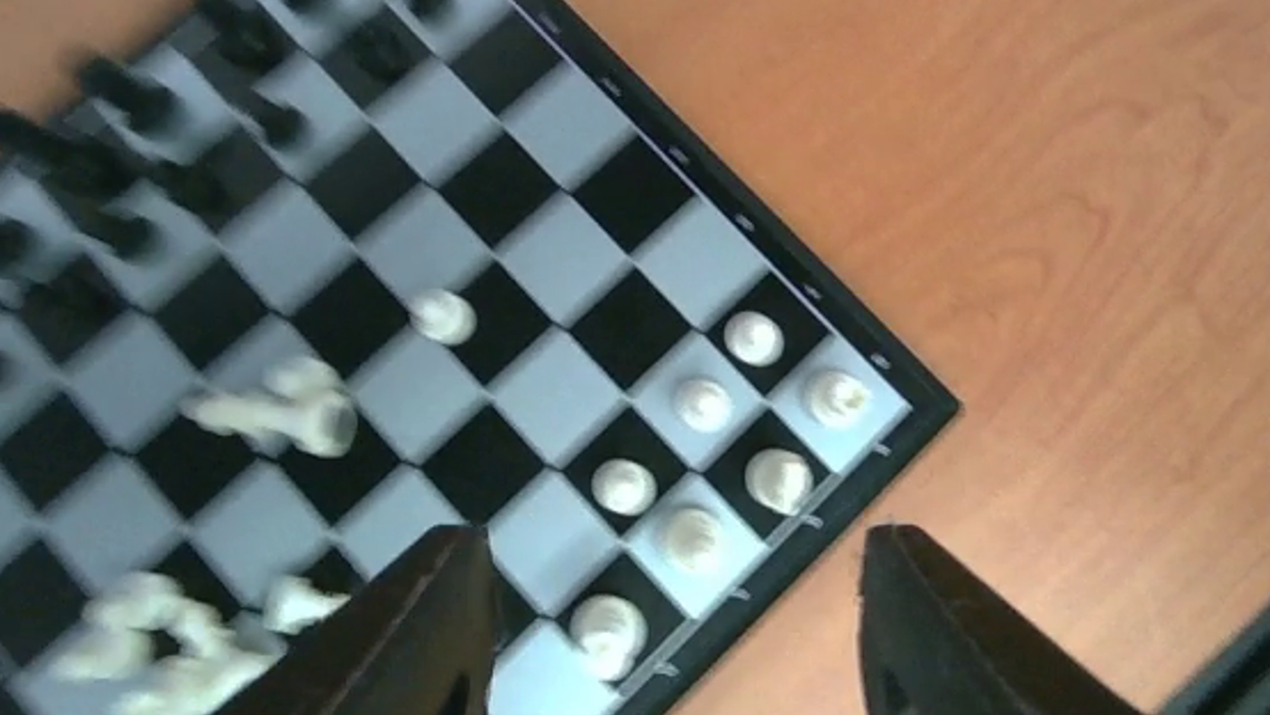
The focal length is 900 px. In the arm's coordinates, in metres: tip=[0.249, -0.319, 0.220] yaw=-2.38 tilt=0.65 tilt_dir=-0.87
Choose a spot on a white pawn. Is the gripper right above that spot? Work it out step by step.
White pawn: at (622, 482)
Spot straight below the gripper: (651, 496)
Gap right in the image: about -0.009 m
Gap up in the image: about 0.005 m
Image right, in the arm's axes = (cos(yaw), sin(yaw)) = (cos(-2.38), sin(-2.38)) = (-0.724, -0.690)
Image up, in the arm's axes = (-sin(yaw), cos(yaw)) = (0.690, -0.724)
Move = gap right * image right + gap up * image up = -0.009 * (-0.724, -0.690) + 0.005 * (0.690, -0.724) = (0.010, 0.003) m
Goal = tip + move = (0.249, -0.319) + (0.010, 0.003) = (0.259, -0.316) m
Distance to move = sqrt(0.010^2 + 0.003^2) = 0.010 m
Lined up (within 0.02 m)? 0.010 < 0.02, so yes
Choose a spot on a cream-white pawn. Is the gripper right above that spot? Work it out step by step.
Cream-white pawn: at (780, 480)
Spot straight below the gripper: (651, 496)
Gap right in the image: about 0.039 m
Gap up in the image: about 0.005 m
Image right, in the arm's axes = (cos(yaw), sin(yaw)) = (cos(-2.38), sin(-2.38)) = (-0.724, -0.690)
Image up, in the arm's axes = (-sin(yaw), cos(yaw)) = (0.690, -0.724)
Move = gap right * image right + gap up * image up = 0.039 * (-0.724, -0.690) + 0.005 * (0.690, -0.724) = (-0.025, -0.031) m
Goal = tip + move = (0.249, -0.319) + (-0.025, -0.031) = (0.224, -0.350) m
Distance to move = sqrt((-0.025)^2 + (-0.031)^2) = 0.040 m
Lined up (within 0.02 m)? 0.040 >= 0.02, so no
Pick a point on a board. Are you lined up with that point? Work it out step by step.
Board: at (505, 170)
Spot straight below the gripper: (651, 496)
Gap right in the image: about -0.050 m
Gap up in the image: about 0.106 m
Image right, in the arm's axes = (cos(yaw), sin(yaw)) = (cos(-2.38), sin(-2.38)) = (-0.724, -0.690)
Image up, in the arm's axes = (-sin(yaw), cos(yaw)) = (0.690, -0.724)
Move = gap right * image right + gap up * image up = -0.050 * (-0.724, -0.690) + 0.106 * (0.690, -0.724) = (0.109, -0.042) m
Goal = tip + move = (0.249, -0.319) + (0.109, -0.042) = (0.358, -0.361) m
Distance to move = sqrt(0.109^2 + (-0.042)^2) = 0.117 m
Lined up (within 0.02 m)? 0.117 >= 0.02, so no
